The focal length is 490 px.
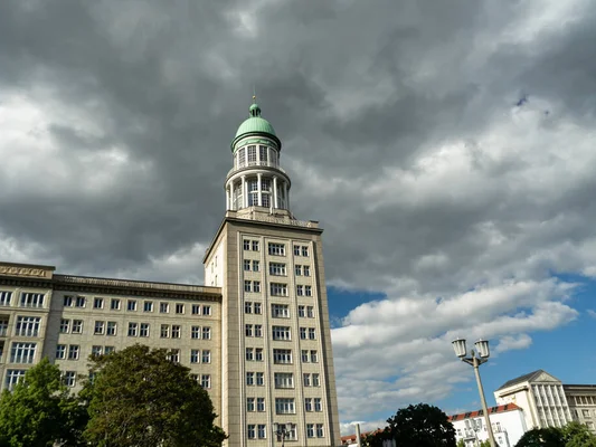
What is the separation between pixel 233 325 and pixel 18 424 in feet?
87.5

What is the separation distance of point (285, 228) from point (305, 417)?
85.0 feet

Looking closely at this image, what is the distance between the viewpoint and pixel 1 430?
132 feet

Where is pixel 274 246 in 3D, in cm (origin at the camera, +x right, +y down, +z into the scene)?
(-338, 329, 7012)

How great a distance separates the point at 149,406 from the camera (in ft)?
123

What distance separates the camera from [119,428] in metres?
35.8

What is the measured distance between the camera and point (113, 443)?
1405 inches

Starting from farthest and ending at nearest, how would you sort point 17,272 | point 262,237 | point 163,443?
1. point 262,237
2. point 17,272
3. point 163,443

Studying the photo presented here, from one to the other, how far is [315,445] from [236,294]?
823 inches

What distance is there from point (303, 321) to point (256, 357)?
836cm

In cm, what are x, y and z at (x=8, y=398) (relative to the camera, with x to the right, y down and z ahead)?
(-2496, 1508, 4218)

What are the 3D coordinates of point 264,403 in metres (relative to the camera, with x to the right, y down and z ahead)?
(-4.08, 21.89, 59.36)

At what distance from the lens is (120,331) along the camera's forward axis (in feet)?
197

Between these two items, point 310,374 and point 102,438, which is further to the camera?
point 310,374

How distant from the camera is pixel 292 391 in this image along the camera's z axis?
61401 mm

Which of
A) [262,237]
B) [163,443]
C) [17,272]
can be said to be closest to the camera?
[163,443]

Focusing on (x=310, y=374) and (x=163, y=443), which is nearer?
(x=163, y=443)

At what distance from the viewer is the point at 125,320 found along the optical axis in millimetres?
61029

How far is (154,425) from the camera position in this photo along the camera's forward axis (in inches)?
1461

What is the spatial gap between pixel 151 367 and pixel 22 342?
81.2 ft

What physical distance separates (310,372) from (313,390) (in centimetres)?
224

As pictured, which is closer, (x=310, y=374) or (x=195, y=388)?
(x=195, y=388)

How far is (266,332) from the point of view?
6349 centimetres
